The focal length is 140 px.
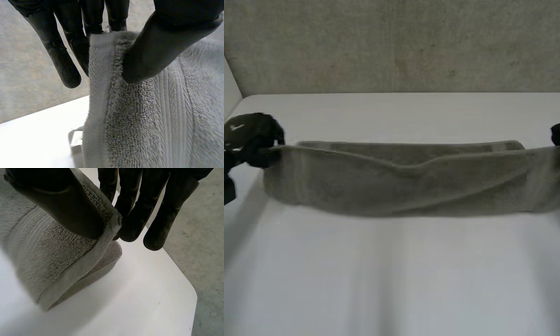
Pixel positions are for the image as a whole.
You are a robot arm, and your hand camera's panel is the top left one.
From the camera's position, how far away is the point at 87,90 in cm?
65.4

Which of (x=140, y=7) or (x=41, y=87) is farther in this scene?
(x=140, y=7)

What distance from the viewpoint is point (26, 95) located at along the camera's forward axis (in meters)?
0.54

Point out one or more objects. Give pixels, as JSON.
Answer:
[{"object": "small white label", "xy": [74, 138]}, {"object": "towel", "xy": [140, 119]}]

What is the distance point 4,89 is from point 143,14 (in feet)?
2.40

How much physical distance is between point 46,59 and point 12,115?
25.2cm

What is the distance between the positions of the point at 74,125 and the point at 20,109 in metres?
0.26

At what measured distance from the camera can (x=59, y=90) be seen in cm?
59.5

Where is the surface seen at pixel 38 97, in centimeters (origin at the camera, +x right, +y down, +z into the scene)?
(-30.3, 4.9, 56.0)

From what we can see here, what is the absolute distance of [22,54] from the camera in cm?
51.6

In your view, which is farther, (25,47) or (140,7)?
(140,7)

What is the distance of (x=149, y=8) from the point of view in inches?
29.59

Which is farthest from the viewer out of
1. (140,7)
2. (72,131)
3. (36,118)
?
(140,7)

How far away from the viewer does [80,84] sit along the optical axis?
636 millimetres

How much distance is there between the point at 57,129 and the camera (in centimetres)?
43.0

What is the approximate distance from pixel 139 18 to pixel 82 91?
48.9cm

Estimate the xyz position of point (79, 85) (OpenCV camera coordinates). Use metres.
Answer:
(-0.149, 0.000, 0.634)

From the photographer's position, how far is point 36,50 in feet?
1.75
